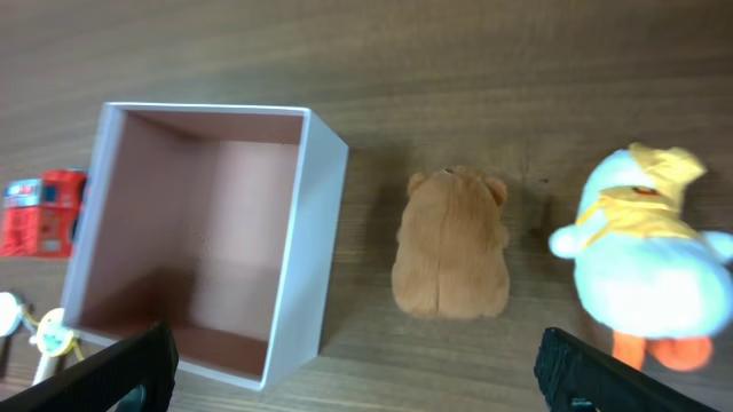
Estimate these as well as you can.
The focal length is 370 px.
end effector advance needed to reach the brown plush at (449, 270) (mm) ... 117
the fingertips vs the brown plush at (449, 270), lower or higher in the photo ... lower
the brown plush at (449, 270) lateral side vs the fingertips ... right
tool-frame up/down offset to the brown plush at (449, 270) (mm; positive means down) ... 59
